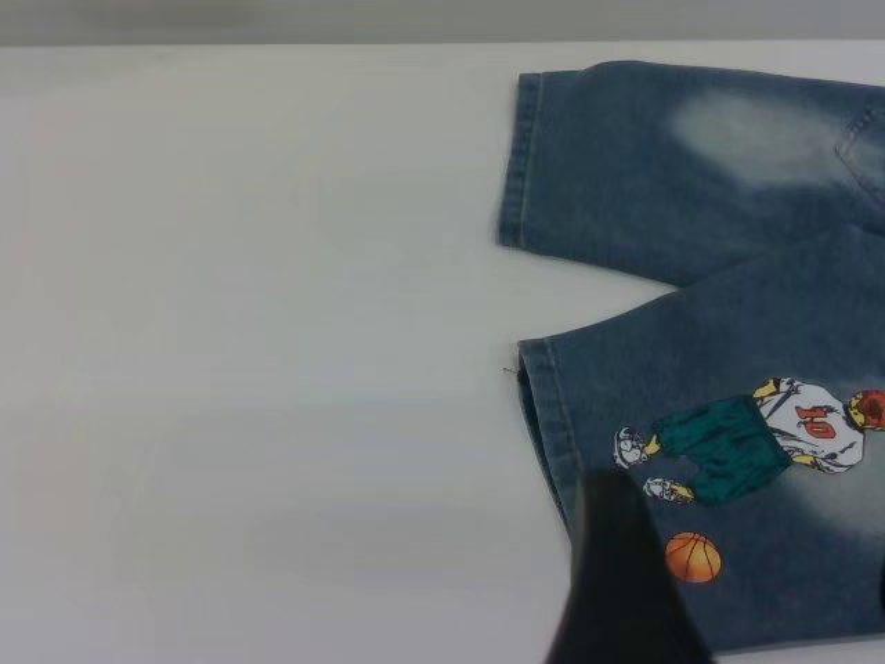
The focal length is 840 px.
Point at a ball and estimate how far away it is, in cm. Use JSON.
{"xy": [692, 558], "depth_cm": 44.2}
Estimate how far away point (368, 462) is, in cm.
48.3
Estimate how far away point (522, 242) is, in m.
0.575
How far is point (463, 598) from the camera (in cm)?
43.9
